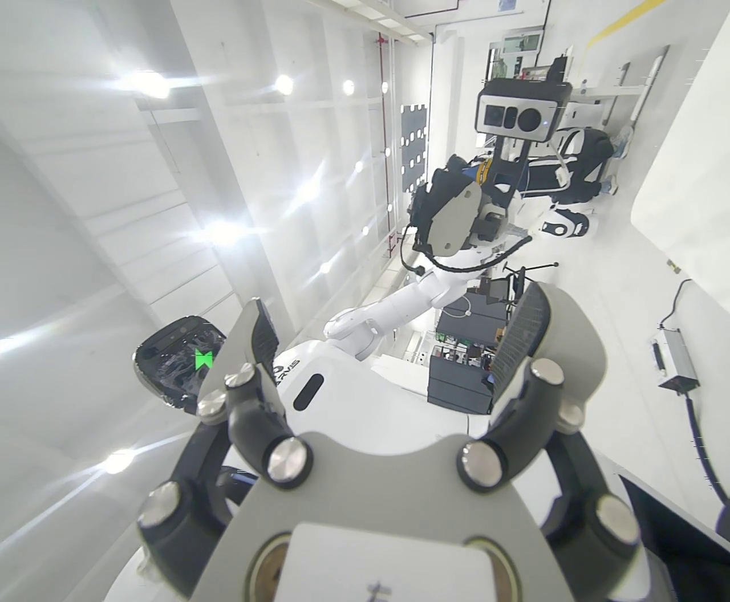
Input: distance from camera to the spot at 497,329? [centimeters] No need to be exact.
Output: 484 centimeters.
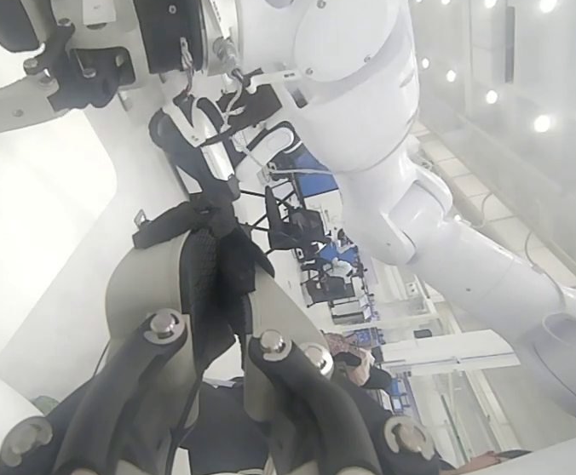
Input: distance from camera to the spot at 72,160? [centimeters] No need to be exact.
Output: 49 centimeters.
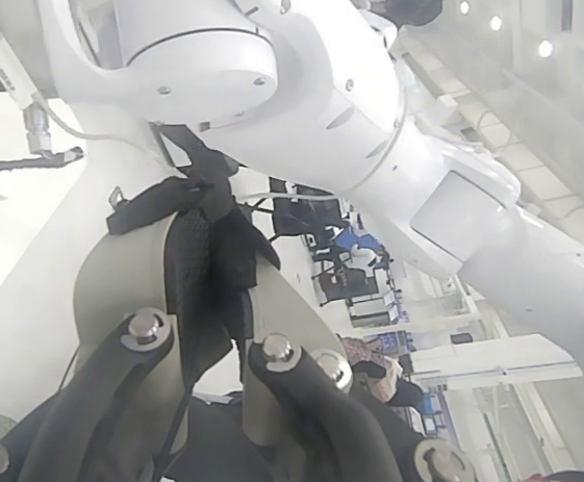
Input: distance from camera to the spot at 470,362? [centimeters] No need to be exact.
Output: 535 centimeters.
